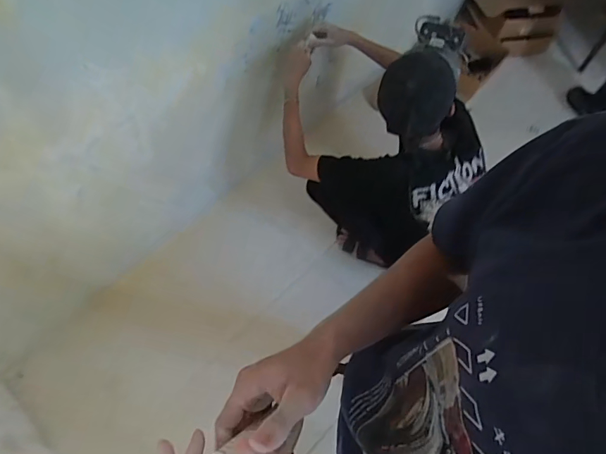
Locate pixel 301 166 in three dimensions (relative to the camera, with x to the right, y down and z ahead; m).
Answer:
(-0.003, -0.163, 1.159)

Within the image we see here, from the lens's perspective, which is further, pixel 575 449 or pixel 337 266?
pixel 337 266

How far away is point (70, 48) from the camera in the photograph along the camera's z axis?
786mm

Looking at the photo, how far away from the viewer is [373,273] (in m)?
1.593

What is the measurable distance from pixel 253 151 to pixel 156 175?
0.336 metres

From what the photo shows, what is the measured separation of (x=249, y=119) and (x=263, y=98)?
0.080 m

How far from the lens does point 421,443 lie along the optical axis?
32.5 cm

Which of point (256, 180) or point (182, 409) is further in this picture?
point (256, 180)

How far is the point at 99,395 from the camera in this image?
1.210 metres

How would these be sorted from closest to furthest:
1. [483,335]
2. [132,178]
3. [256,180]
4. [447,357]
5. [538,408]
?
[538,408], [483,335], [447,357], [132,178], [256,180]

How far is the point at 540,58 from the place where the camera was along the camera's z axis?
1.759 metres

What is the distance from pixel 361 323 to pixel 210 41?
88.4 cm

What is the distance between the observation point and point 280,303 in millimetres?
1443

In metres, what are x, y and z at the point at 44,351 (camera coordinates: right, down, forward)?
(-0.691, 0.332, 1.156)

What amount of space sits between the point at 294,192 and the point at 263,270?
11.84 inches

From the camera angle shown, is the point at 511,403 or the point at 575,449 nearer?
the point at 575,449

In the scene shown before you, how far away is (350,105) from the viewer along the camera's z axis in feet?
5.670

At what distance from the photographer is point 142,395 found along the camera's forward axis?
1261 millimetres

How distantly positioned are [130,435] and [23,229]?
2.110 ft

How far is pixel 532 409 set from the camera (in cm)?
22.3

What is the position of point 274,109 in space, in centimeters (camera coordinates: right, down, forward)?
(-8.9, -36.5, 134.8)

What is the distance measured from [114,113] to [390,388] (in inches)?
33.62

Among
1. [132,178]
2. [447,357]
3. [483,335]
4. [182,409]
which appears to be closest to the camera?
[483,335]
